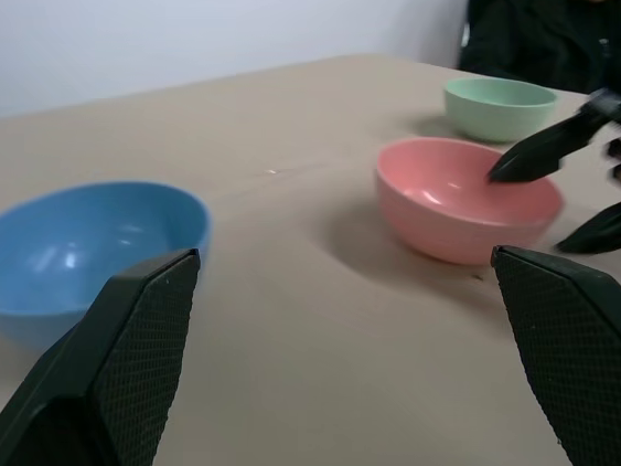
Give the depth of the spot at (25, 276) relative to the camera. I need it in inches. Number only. 10.3
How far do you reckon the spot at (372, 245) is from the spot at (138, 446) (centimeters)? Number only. 26.9
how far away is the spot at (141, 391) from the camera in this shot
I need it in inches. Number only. 2.7
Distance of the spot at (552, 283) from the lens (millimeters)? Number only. 80
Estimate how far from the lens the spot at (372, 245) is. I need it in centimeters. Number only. 32.6
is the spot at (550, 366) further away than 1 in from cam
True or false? True.
